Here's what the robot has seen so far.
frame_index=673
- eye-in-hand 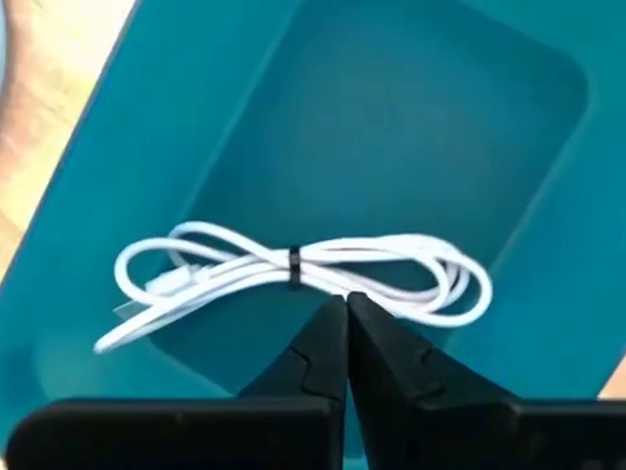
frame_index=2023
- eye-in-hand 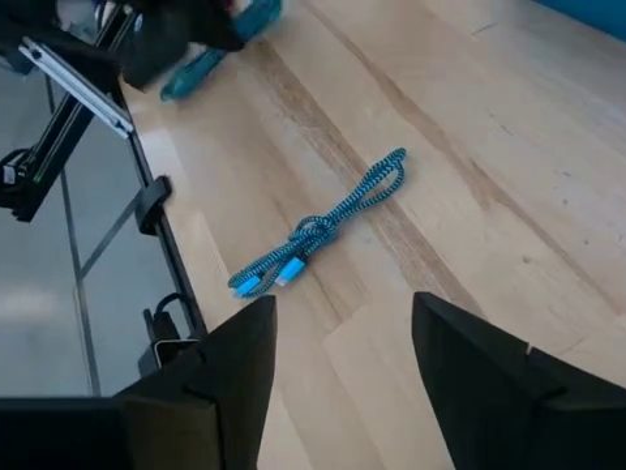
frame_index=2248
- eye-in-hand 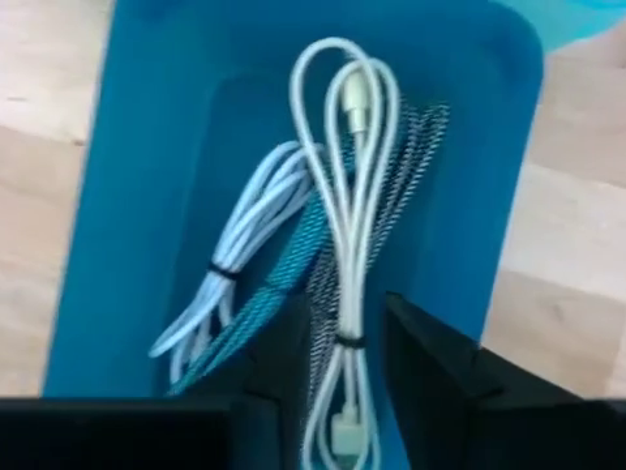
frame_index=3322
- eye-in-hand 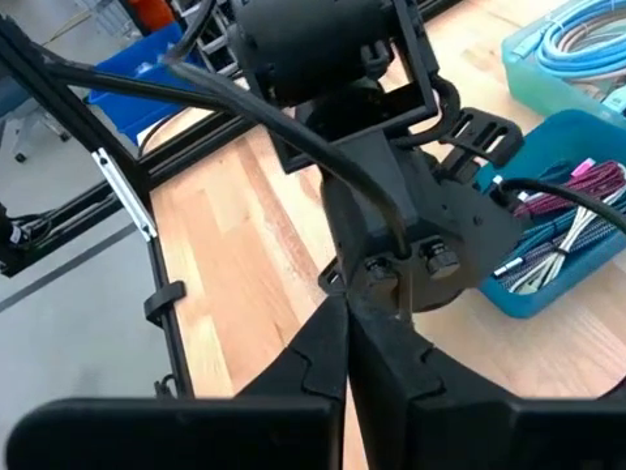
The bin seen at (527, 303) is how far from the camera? About 36.1 cm from the camera.
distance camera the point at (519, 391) About 35.7 cm.
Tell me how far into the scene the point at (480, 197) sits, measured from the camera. Around 25.8 cm.
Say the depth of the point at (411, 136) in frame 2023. Somewhere near 26.6 cm.
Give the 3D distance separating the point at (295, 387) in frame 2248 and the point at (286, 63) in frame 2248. 14.9 cm or so.
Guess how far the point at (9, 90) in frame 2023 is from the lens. Close to 374.8 cm.
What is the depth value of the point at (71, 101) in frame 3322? Its depth is about 56.7 cm.
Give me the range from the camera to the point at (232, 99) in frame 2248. 18.5 cm, roughly.
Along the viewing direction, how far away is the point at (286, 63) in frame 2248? Depth: 18.1 cm.
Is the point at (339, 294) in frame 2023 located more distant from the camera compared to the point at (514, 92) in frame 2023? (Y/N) Y
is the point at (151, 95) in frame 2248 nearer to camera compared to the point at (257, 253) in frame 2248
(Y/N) Y
